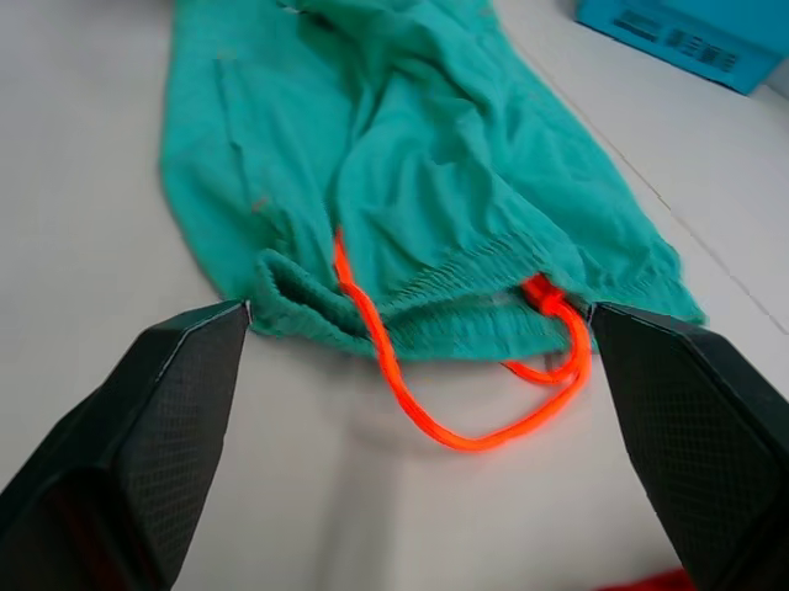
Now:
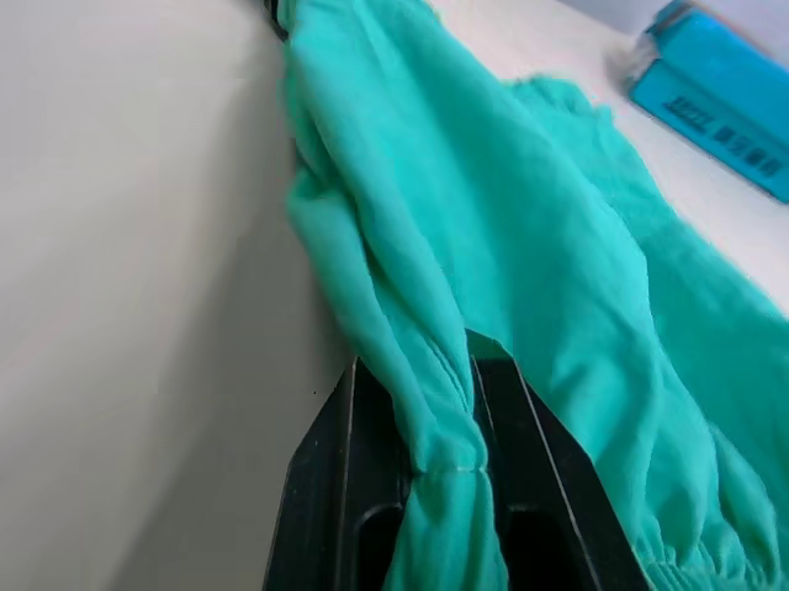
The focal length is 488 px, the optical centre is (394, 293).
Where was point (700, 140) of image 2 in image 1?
[652, 49]
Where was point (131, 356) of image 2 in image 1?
hidden
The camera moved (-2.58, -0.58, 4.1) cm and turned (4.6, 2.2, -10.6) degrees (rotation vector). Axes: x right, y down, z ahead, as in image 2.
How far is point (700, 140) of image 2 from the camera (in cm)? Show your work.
In image 1: (652, 49)
Lens distortion: small
With the camera's turn undone = (652, 49) rotated by (-4.6, -2.2, 10.6) degrees = (656, 147)
Disparity in x = 656 - 700 = -44 px
Pixels from centre = 656 - 394 = 262 px
Depth = (focal length × move right - pixels from centre × move ahead) / disparity = (488 × (-2.58) - 262 × 4.1) / (-44) = (-1259.04 - 1074.2) / (-44) = -2333.24 / (-44) = 53.0 cm
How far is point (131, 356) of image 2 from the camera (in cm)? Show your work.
In image 1: hidden, so can't triangulate
Depth by eye ≈ 11.9 cm
